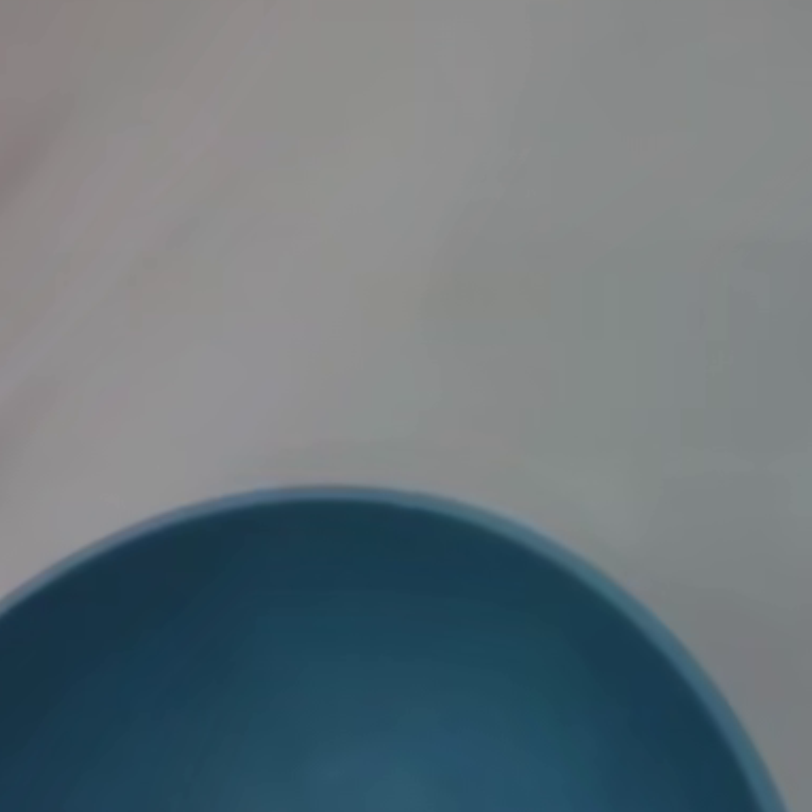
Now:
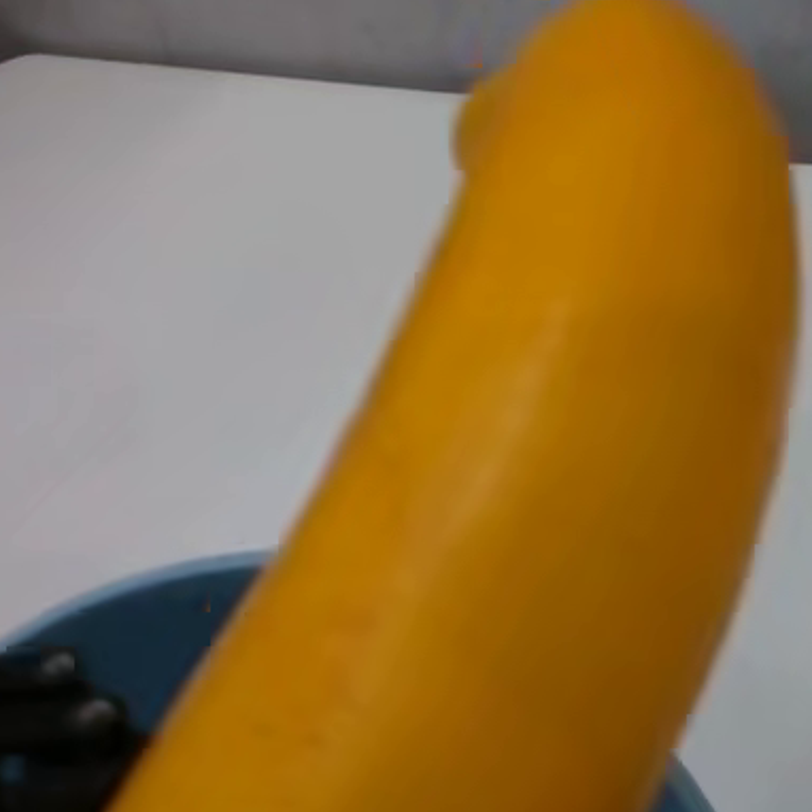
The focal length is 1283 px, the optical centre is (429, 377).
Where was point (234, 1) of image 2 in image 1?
out of view
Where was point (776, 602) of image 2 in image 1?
[698, 170]
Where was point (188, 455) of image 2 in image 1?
[86, 43]
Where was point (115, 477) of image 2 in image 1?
[7, 62]
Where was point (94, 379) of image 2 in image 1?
out of view
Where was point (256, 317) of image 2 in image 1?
out of view
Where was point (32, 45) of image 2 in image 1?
out of view
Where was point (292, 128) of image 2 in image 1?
out of view
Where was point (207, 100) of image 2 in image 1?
out of view
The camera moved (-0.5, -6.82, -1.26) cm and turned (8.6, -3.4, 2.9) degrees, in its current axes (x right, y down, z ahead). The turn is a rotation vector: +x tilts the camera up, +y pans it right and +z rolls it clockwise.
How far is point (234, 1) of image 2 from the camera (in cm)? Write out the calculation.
Same point in image 1: out of view, so can't triangulate
Estimated depth ≈ 63.5 cm
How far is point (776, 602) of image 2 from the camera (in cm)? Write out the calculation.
Same point in image 1: (698, 170)
Lens distortion: small
Corrected for the turn = (698, 170) rotated by (-8.6, 3.4, -2.9) degrees = (768, 348)
Parallax in y = 348 - 602 = -254 px
Pixels from centre = 348 - 377 = -29 px
Depth = (focal length · move down - pixels from centre · move ahead) / parallax = (1283 · (-6.82) - (-29) · (-1.26)) / (-254) = (-8750.06 - 36.54) / (-254) = -8786.6 / (-254) = 34.6 cm
